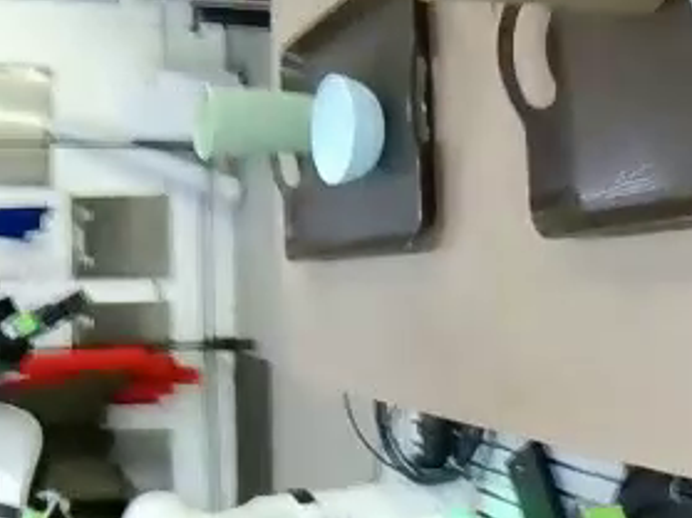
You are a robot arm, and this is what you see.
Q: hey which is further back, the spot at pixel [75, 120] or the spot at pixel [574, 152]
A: The spot at pixel [75, 120]
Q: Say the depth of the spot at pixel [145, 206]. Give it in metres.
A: 4.44 metres
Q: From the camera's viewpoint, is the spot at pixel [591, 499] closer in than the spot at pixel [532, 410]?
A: No
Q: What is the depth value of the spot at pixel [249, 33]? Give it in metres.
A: 4.33 metres
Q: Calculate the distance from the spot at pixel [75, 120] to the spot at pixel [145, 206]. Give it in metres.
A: 0.56 metres
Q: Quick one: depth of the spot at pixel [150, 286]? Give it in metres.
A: 4.44 metres
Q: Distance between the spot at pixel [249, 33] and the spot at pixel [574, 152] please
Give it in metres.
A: 3.89 metres
